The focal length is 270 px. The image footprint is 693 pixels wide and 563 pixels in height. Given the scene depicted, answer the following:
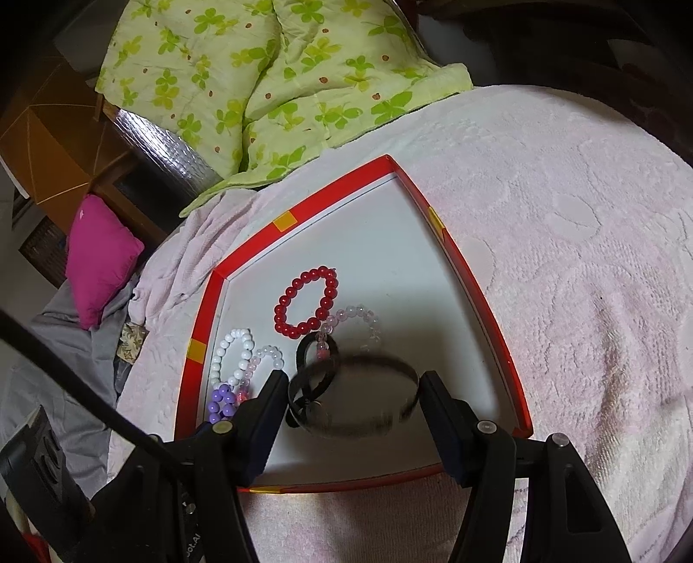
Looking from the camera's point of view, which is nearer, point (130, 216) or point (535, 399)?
point (535, 399)

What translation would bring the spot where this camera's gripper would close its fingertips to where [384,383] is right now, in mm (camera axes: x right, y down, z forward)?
(18, 8, 18)

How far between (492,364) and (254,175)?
615 millimetres

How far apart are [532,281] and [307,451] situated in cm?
17.5

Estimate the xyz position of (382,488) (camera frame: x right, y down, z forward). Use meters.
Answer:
(0.016, 0.097, 0.116)

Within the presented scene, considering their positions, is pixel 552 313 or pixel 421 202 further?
pixel 421 202

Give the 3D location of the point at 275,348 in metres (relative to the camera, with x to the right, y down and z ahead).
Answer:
(-0.060, 0.035, 0.206)

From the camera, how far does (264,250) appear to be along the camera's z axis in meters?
0.307

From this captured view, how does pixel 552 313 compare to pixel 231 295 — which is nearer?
pixel 552 313

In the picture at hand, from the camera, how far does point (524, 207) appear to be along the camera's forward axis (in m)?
0.163

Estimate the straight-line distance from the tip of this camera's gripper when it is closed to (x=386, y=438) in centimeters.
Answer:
3.9

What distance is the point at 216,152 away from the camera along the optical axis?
621 mm

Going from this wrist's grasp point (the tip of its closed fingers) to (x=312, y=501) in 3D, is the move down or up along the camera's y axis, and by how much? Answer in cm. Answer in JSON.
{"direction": "down", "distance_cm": 8.2}

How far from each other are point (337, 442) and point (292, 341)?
88mm

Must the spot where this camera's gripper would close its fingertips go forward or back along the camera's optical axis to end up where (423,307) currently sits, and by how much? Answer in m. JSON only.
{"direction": "forward", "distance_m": 0.032}

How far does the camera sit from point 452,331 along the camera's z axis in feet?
0.468

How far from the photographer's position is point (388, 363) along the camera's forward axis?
0.153m

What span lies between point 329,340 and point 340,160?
0.328 meters

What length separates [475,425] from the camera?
7.6 cm

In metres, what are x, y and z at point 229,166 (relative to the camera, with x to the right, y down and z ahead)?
(-0.366, -0.419, 0.662)

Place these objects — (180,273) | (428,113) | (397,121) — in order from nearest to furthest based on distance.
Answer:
(428,113) → (397,121) → (180,273)

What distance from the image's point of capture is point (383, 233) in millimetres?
216

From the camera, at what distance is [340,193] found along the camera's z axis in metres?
0.267

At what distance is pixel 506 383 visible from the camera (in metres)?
0.110

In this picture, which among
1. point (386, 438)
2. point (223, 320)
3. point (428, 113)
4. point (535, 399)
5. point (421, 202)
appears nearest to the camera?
point (535, 399)

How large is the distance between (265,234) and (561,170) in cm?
32.2

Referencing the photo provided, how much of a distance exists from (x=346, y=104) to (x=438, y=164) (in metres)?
0.411
